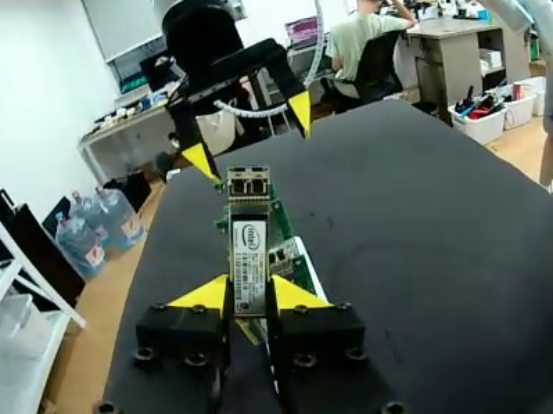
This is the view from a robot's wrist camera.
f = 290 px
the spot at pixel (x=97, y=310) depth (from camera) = 145.3 cm.
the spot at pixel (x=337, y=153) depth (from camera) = 60.5 cm.
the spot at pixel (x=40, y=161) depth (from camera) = 180.9 cm.
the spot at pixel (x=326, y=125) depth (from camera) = 73.6 cm.
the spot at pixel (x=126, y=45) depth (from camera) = 252.8 cm.
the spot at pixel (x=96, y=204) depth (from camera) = 179.2 cm.
